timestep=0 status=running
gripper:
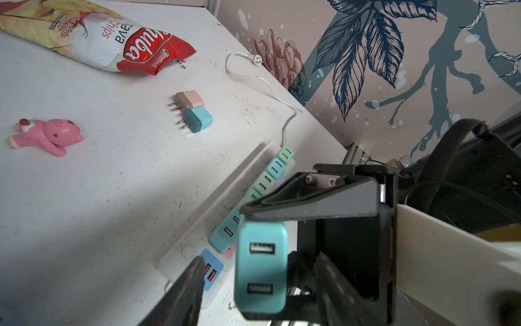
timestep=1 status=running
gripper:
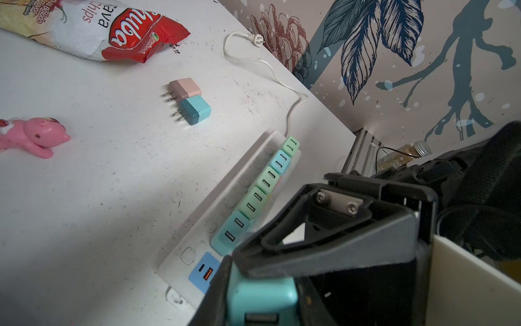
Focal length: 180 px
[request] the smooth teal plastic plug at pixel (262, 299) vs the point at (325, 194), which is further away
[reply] The point at (325, 194)
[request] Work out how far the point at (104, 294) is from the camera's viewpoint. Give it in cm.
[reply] 19.9 centimeters
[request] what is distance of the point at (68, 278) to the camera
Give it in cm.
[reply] 19.4 centimeters
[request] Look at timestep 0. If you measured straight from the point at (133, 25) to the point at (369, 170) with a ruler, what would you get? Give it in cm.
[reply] 46.5 centimeters
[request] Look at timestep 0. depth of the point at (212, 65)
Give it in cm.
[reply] 51.4 centimeters
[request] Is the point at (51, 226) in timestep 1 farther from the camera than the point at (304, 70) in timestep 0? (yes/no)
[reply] No
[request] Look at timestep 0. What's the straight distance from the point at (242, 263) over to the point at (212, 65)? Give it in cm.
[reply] 53.0 centimeters
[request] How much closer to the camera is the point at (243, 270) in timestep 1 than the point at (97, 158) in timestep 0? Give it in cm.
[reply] 20.1 centimeters
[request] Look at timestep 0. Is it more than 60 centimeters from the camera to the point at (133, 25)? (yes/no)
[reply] No
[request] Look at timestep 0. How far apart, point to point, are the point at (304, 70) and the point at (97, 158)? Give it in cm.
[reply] 60.7 centimeters
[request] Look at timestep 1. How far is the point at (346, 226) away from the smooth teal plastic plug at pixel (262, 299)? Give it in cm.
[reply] 4.6 centimeters
